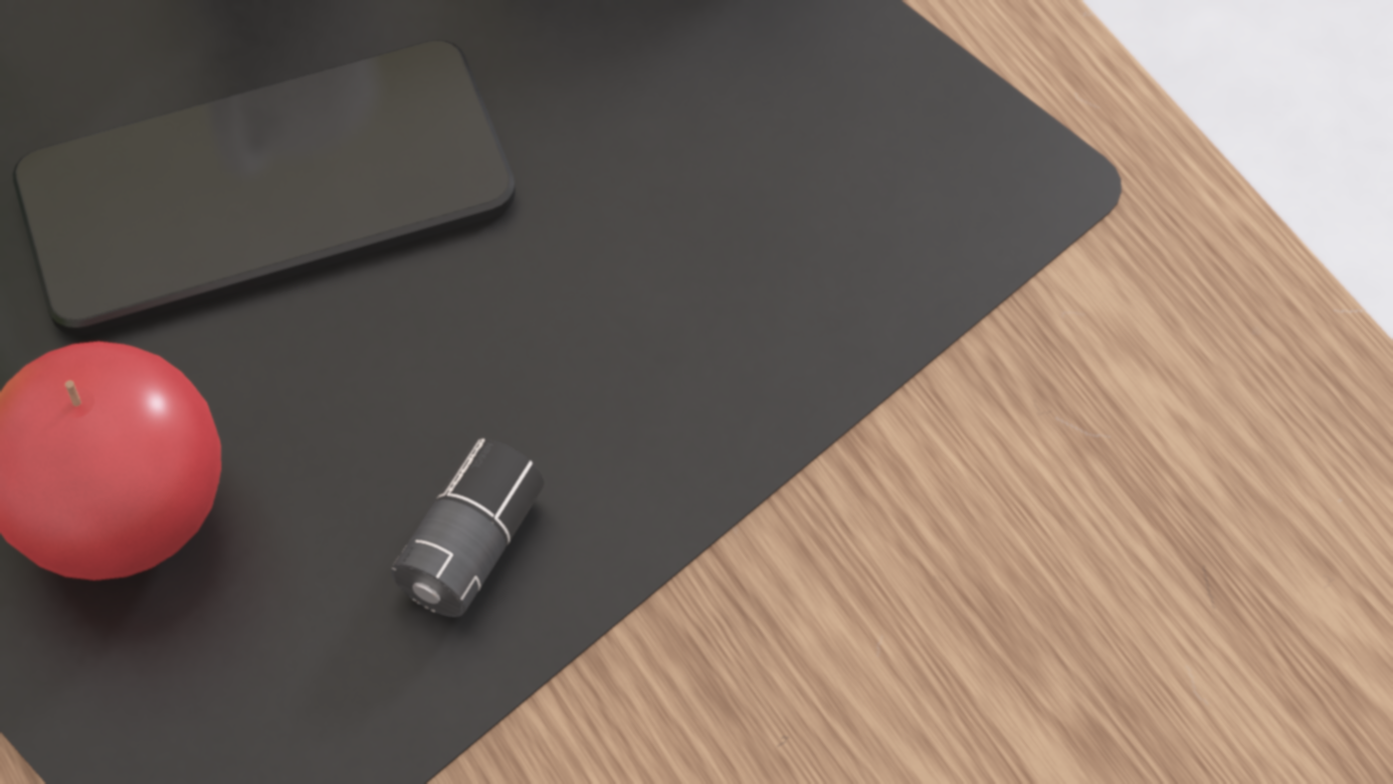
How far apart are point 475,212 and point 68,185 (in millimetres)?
138

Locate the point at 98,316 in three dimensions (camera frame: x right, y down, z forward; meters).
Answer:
(-0.196, -0.025, 0.852)

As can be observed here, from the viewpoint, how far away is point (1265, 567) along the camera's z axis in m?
0.81

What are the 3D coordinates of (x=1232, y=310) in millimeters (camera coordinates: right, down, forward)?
(177, -27, 860)

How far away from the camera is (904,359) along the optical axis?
850 mm

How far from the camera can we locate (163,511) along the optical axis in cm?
77.0

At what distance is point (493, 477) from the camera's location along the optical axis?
31.40 inches

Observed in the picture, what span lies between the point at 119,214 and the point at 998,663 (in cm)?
32.9

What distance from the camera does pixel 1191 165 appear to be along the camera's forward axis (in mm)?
893

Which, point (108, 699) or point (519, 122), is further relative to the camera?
point (519, 122)

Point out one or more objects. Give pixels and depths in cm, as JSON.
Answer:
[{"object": "battery", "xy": [468, 527], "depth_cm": 78.9}]

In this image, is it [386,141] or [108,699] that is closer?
[108,699]

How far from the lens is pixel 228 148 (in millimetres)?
888

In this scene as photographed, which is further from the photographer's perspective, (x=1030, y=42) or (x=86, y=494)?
(x=1030, y=42)

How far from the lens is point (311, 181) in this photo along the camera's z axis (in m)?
0.88

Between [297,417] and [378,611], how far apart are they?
0.08 m

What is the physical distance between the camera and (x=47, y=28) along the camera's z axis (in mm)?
928

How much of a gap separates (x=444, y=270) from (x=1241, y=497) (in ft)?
0.89
